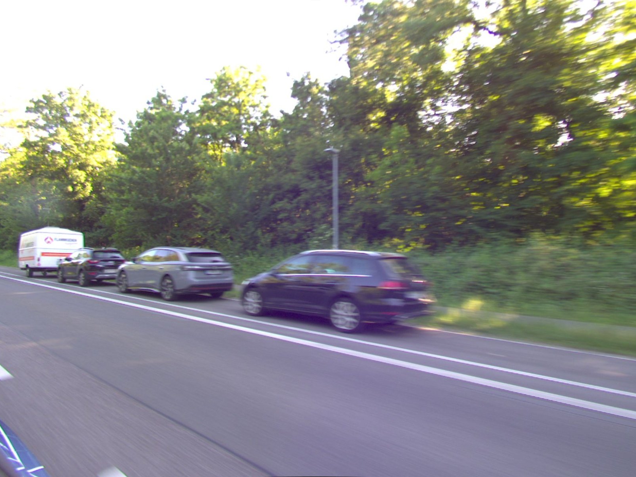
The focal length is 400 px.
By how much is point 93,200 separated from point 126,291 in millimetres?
33386

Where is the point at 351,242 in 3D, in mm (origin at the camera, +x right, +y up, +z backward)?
(1581, -190, -18813)

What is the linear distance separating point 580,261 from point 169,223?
890 inches

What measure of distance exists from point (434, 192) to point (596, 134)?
19.2 feet

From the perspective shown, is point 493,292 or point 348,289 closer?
point 348,289

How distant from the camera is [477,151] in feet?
59.6

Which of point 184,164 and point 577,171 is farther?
point 184,164

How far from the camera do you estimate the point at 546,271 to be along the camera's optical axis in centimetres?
1109

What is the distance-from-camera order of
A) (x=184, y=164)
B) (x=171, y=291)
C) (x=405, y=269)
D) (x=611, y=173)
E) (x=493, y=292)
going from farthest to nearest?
(x=184, y=164), (x=611, y=173), (x=493, y=292), (x=171, y=291), (x=405, y=269)

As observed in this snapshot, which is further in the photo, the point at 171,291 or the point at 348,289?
the point at 171,291

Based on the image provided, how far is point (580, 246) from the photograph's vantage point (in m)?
13.2

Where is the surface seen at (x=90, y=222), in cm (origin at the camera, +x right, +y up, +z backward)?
(-2537, 174, -4416)

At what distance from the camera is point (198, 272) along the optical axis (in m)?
11.0

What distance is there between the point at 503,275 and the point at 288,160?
1491 centimetres

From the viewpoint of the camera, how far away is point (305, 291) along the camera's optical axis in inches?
307

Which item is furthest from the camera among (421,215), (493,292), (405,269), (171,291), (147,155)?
(147,155)

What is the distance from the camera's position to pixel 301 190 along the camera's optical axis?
1949 cm

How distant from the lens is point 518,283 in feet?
38.1

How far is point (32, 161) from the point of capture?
129 ft

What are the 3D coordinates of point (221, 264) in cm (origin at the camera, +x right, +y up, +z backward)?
(-281, -73, -1152)

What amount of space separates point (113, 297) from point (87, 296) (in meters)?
0.90

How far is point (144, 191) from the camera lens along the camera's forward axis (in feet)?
81.1

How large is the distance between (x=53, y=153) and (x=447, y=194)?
129 feet
